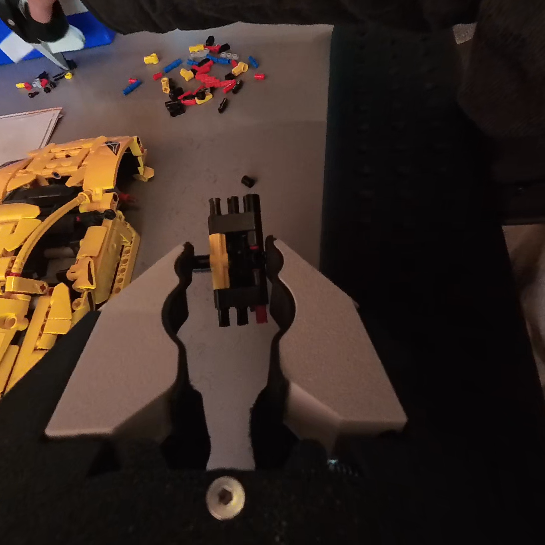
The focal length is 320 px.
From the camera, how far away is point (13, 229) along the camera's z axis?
0.17 metres

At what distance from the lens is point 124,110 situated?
33.0 cm

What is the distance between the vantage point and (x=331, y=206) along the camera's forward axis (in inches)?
8.67

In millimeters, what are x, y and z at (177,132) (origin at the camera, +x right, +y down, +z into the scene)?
(-93, -135, 301)

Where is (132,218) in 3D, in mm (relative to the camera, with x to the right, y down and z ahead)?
(-117, -45, 255)

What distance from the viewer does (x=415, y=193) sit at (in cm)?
21.2

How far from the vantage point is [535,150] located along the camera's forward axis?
0.631 feet

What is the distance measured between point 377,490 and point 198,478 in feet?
0.09

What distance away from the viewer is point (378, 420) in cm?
6.8

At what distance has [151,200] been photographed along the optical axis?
26.2 centimetres

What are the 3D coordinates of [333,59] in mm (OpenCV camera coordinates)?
(53, -193, 302)

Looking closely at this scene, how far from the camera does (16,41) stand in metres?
0.36

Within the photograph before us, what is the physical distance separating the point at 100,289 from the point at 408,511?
19.5cm

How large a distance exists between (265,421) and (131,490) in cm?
13.7

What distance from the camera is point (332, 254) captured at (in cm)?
20.4

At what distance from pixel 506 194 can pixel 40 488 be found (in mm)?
254
